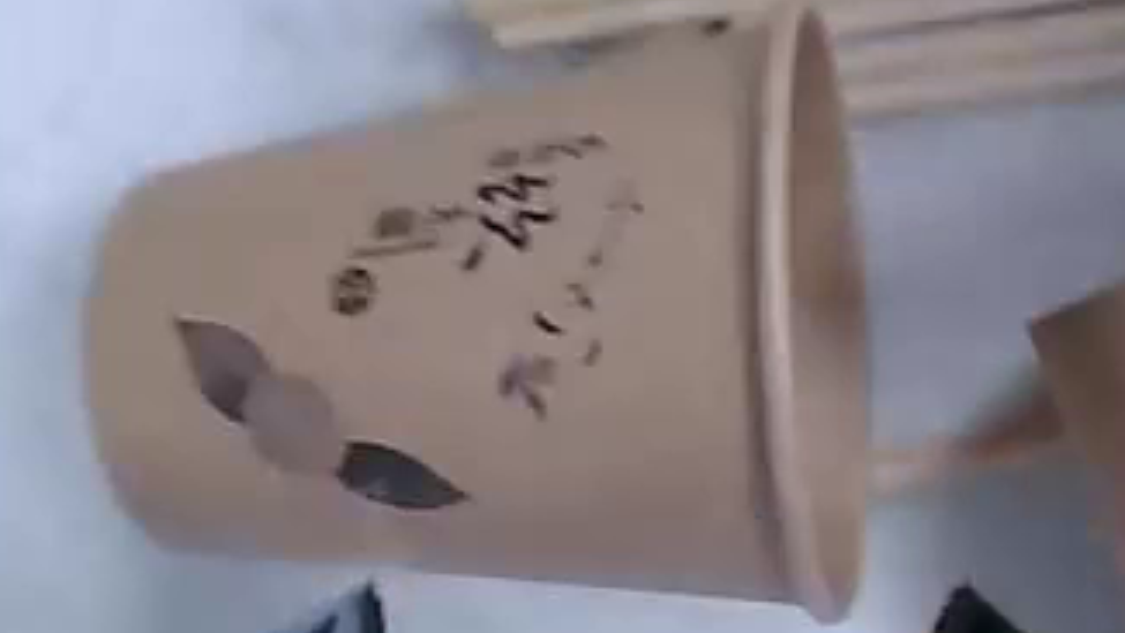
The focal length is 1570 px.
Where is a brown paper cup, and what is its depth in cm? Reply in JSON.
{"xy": [534, 333], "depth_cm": 16.0}
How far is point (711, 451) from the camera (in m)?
0.154
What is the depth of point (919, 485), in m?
0.216
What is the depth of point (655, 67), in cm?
16.8
